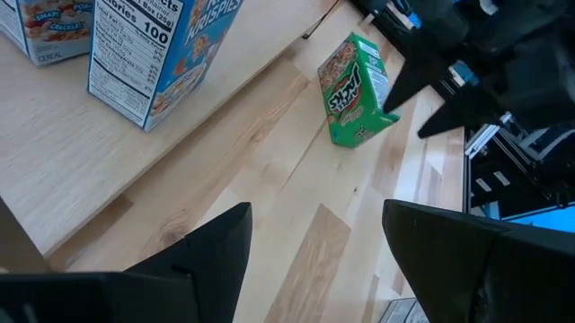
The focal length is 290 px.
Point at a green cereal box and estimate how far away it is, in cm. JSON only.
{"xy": [352, 71], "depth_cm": 34.2}
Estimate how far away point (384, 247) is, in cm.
33.6
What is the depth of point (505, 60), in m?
0.226
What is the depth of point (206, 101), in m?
0.229
